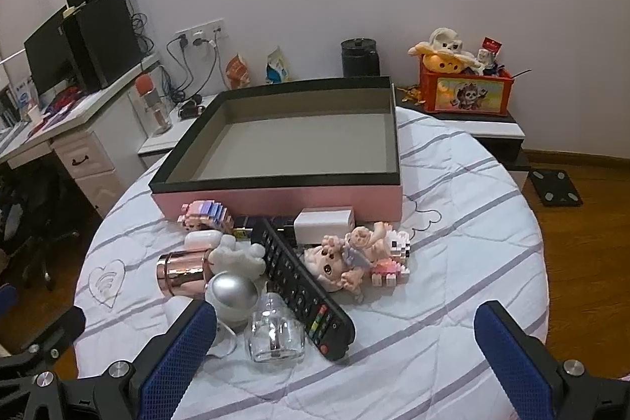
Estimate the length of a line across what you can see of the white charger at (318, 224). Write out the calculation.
Actual size ~ 5.6 cm
Edge pixels: (294, 231), (354, 215)
Apparent size = sqrt((354 - 294)**2 + (231 - 215)**2) = 62 px
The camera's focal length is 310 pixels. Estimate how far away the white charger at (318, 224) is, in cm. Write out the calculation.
Depth = focal length * actual size / apparent size = 310 * 5.6 / 62 = 28.0 cm
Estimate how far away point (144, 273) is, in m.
0.290
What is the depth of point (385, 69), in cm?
116.2
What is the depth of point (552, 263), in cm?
102.7
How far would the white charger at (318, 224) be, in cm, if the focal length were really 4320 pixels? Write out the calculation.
Depth = focal length * actual size / apparent size = 4320 * 5.6 / 62 = 390.2 cm
